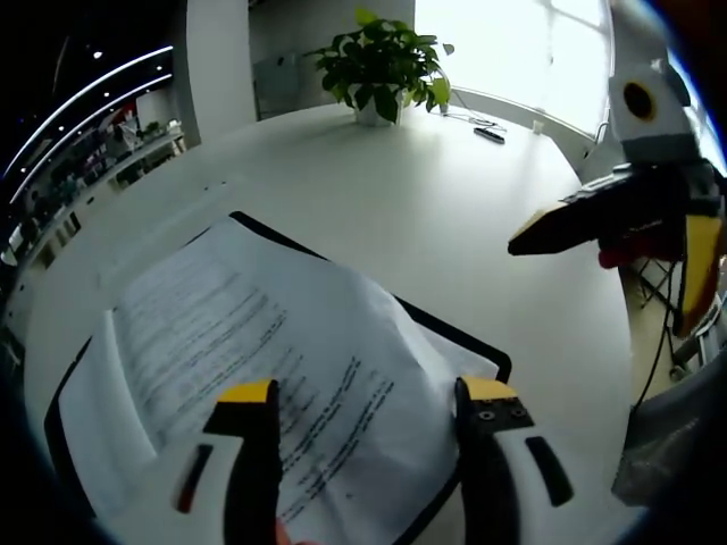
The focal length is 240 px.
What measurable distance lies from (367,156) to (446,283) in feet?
0.97

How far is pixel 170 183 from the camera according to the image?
0.38m

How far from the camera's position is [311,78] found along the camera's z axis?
2.03 meters

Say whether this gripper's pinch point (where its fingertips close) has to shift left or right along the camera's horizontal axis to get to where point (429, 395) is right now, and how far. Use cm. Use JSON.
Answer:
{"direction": "right", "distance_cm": 3.0}

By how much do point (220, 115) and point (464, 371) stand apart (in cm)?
288.7

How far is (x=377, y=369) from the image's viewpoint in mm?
125

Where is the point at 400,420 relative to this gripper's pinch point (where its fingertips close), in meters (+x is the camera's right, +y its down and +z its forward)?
(0.013, 0.016, -0.012)

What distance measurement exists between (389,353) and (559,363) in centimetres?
13.3

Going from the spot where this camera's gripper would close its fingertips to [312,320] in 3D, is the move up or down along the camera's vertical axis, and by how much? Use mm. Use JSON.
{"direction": "up", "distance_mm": 28}

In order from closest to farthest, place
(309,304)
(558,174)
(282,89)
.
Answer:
1. (309,304)
2. (558,174)
3. (282,89)

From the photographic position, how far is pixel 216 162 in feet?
1.39

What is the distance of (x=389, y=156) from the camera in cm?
38.2

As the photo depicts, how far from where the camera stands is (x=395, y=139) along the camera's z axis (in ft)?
1.54

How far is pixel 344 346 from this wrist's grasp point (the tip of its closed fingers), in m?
0.03

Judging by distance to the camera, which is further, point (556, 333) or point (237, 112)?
point (237, 112)

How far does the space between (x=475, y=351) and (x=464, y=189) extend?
241mm

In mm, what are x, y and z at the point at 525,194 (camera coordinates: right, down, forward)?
(253, -125, 308)

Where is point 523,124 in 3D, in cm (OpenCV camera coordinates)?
(129.0, -122.6, 138.2)

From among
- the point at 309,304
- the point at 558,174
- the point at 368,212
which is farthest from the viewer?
the point at 558,174

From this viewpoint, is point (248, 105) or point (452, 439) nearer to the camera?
point (452, 439)

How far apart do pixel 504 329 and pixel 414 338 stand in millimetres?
74

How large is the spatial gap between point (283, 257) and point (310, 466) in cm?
15.9

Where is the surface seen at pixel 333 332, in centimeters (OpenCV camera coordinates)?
(-2.1, 3.7, 14.3)

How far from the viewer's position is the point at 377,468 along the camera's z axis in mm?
86

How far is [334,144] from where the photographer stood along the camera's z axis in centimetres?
43.8

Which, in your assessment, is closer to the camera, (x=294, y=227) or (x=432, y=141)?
(x=294, y=227)

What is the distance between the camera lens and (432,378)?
0.12m
